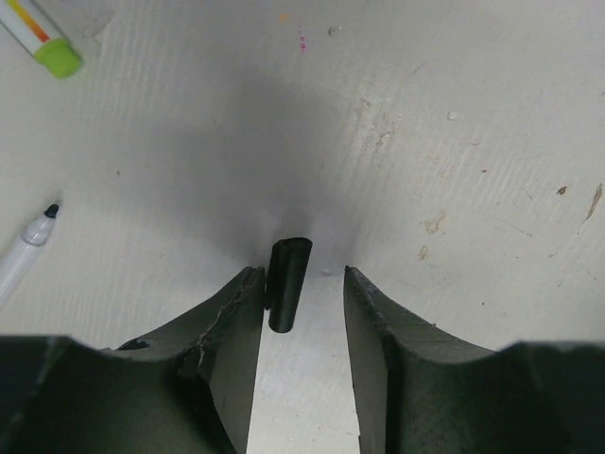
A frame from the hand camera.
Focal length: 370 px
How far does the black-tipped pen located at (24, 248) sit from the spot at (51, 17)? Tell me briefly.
Estimated: 8.0 cm.
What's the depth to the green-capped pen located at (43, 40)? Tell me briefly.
10.7 cm, roughly.
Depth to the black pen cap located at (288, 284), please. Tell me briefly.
The black pen cap located at (288, 284) sits about 14.8 cm away.
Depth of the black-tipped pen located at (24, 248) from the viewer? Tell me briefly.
13.6 cm or so.
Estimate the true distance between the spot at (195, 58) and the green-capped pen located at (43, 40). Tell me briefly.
That's roughly 4.3 cm.
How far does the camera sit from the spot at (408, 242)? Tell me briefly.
Roughly 15.2 cm from the viewpoint.
